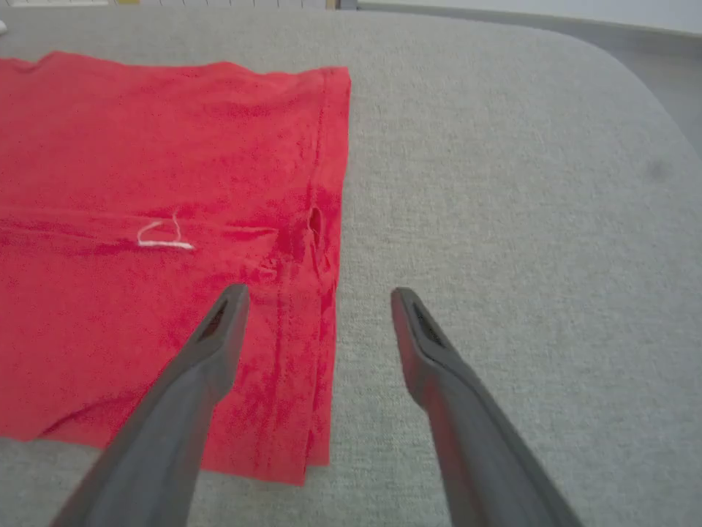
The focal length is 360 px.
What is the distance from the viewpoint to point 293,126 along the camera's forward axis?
0.693 ft

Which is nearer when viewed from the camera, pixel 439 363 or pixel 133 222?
pixel 439 363

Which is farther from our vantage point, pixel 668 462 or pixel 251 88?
pixel 251 88

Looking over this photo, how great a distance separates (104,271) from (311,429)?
4.44 inches

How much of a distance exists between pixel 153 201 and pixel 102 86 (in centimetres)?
10.6

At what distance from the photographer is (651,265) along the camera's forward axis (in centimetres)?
21.0

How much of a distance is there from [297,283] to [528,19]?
1079 mm

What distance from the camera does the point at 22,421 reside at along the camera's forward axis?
12.3 cm

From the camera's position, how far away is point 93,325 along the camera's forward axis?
0.139 metres

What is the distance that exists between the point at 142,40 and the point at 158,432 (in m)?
0.299

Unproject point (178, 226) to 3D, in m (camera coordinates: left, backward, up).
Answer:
(0.083, -0.166, 0.018)

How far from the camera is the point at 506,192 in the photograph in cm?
21.4

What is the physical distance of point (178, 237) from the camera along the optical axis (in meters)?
0.164

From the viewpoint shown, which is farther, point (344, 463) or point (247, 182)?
point (247, 182)

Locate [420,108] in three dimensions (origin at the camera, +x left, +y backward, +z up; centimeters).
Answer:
(-4.5, -24.1, 10.0)

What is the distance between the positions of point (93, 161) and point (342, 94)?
0.150 meters

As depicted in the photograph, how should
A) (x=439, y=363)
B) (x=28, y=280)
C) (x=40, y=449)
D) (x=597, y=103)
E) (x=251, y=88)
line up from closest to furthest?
(x=439, y=363) → (x=40, y=449) → (x=28, y=280) → (x=251, y=88) → (x=597, y=103)

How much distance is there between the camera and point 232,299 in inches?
3.76

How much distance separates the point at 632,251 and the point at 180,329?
0.235 metres

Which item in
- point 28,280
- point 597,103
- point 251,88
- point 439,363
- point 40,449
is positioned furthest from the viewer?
point 597,103

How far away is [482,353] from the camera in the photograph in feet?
0.542

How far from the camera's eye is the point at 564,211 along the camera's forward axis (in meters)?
0.215

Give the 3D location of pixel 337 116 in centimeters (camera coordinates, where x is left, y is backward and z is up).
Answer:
(0.8, -21.9, 8.8)
